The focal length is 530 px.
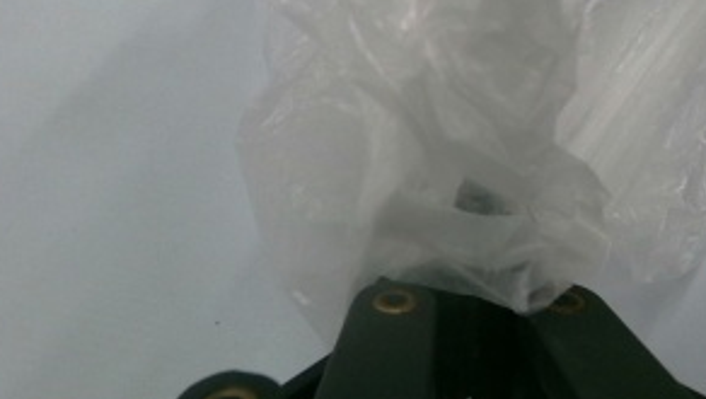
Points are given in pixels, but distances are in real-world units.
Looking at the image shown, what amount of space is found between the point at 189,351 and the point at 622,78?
0.110 meters

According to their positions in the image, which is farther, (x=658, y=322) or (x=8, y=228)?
(x=8, y=228)

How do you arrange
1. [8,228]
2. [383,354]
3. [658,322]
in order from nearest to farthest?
1. [383,354]
2. [658,322]
3. [8,228]

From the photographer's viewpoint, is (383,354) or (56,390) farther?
(56,390)

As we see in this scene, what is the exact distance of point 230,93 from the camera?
0.121m

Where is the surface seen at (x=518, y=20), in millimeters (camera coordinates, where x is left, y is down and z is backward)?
(-37, -40, -114)

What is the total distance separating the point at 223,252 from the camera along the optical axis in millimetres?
123

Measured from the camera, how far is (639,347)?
0.060 metres

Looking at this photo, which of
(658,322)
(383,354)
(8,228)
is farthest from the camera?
(8,228)

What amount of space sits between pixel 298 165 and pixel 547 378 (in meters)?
0.062

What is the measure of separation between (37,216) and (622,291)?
129mm

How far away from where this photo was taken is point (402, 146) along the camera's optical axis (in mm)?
102

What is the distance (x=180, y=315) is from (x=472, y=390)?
0.227ft

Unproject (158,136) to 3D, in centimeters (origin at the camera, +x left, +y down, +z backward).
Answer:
(4.8, -1.6, -13.4)

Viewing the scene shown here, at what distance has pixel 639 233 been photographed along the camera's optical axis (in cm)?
9.5

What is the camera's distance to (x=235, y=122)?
0.388 feet

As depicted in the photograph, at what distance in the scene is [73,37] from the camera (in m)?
0.147

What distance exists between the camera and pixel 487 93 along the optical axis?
0.106m

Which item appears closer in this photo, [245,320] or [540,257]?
[540,257]

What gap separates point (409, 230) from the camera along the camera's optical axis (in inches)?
3.42

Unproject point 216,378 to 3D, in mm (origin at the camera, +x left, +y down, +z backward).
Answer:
(16, 21, -63)

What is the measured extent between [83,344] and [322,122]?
7.1 centimetres

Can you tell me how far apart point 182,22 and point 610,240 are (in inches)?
4.66
